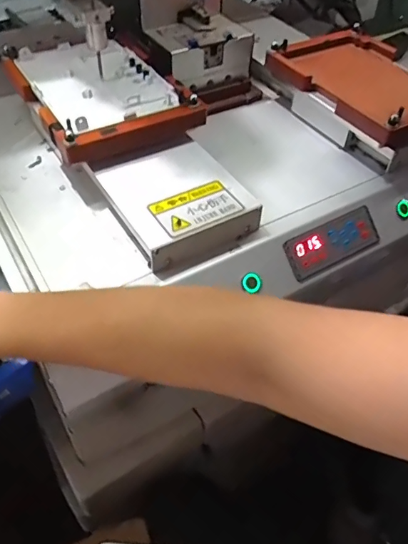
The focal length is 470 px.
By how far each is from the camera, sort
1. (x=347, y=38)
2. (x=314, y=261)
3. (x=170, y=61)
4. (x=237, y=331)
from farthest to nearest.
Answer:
(x=347, y=38)
(x=170, y=61)
(x=314, y=261)
(x=237, y=331)

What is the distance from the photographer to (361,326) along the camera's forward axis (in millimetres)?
270

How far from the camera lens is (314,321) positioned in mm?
280

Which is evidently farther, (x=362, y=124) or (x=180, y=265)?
(x=362, y=124)

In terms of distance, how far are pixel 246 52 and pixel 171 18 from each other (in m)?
0.103

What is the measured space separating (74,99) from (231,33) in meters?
0.216

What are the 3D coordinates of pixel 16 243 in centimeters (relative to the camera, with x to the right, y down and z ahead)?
(-17.7, -2.7, 44.8)

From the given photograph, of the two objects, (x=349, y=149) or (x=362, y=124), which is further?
(x=349, y=149)

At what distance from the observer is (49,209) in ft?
1.570

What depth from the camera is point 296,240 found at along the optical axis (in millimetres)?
470

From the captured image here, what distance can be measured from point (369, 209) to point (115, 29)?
15.26 inches

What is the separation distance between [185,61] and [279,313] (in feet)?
1.312

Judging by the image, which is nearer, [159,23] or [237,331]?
[237,331]

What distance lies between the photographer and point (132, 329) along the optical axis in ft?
0.983

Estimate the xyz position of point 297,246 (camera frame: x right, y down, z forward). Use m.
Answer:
(0.094, -0.026, 0.470)

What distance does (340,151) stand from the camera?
563mm

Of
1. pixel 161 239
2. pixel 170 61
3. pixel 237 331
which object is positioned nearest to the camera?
pixel 237 331

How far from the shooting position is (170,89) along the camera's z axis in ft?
1.698

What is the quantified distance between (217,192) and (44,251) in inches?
6.82

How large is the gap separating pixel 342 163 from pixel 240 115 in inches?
5.63

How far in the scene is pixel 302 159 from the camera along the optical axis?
0.570 meters

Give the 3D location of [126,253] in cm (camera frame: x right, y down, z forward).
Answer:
(-7.2, -1.8, 44.2)

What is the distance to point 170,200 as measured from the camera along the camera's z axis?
0.447 metres
